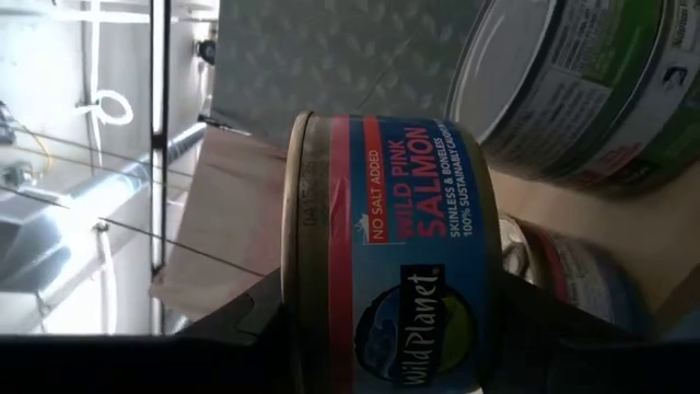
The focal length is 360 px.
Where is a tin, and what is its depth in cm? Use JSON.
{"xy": [392, 241], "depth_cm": 7.5}
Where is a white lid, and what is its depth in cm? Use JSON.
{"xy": [511, 29], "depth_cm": 13.0}
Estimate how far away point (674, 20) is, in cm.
10.8
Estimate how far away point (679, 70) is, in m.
0.108
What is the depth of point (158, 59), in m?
2.226
